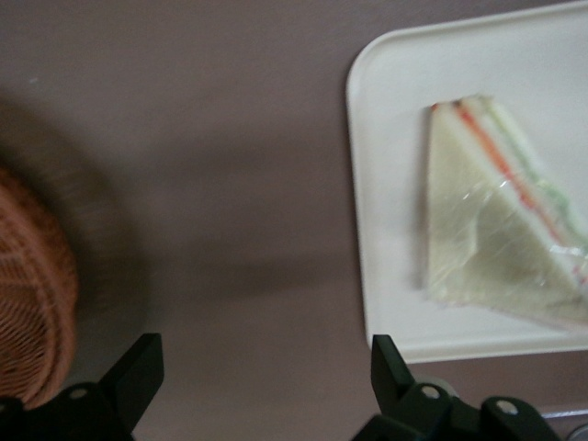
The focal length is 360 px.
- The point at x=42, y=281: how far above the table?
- 61 millimeters
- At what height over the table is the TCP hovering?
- 135 millimeters
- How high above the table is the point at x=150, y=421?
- 0 millimeters
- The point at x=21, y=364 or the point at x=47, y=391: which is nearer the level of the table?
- the point at x=21, y=364
